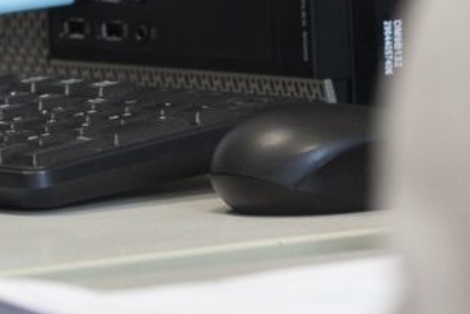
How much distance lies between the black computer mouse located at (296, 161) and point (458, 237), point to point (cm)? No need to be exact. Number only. 64
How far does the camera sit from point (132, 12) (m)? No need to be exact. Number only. 2.16
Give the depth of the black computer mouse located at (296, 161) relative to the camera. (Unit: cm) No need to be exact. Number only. 181
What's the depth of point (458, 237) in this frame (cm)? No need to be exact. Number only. 118
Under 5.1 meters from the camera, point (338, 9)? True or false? True.
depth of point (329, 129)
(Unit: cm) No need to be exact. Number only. 182
